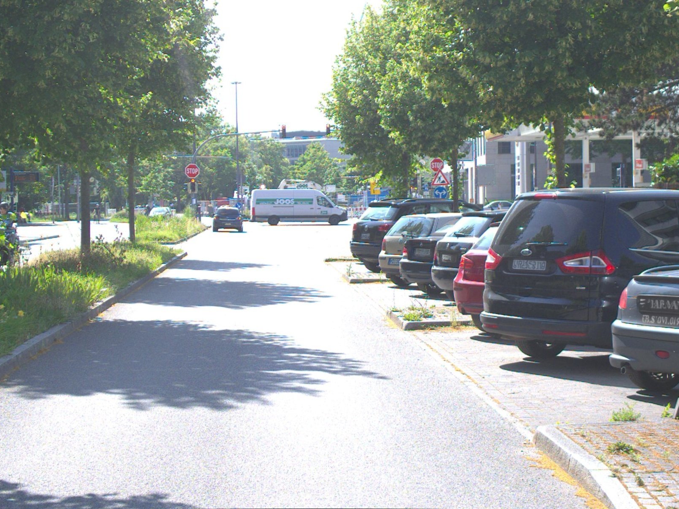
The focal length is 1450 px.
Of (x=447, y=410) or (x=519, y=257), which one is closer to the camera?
(x=447, y=410)

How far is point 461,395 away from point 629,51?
903 centimetres

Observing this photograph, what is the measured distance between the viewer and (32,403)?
35.5 ft

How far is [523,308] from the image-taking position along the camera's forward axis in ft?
45.0

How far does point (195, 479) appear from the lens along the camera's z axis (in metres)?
7.83

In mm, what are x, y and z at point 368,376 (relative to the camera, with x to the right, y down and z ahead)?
(250, 1055, 12707)

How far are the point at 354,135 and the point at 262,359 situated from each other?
2913 centimetres

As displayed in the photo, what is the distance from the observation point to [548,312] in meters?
13.3

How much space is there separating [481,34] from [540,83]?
1041 millimetres

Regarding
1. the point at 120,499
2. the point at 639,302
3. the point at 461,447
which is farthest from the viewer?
the point at 639,302

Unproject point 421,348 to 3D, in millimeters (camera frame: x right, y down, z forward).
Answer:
(852, 971, 15211)

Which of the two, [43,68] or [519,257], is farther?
[43,68]

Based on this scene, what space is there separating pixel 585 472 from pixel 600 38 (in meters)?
11.8

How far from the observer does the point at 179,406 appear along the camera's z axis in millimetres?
10577

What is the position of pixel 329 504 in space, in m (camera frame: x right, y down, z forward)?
(-0.05, 1.27, 7.42)

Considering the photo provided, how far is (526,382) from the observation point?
12.3 metres

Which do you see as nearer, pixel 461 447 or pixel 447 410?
pixel 461 447

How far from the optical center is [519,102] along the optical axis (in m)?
19.2

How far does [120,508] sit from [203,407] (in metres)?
3.68

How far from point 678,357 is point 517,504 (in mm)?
4209

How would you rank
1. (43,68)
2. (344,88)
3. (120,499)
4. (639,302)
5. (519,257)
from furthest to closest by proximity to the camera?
(344,88), (43,68), (519,257), (639,302), (120,499)

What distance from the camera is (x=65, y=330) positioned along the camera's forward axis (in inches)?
618

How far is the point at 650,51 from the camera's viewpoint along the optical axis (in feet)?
62.6
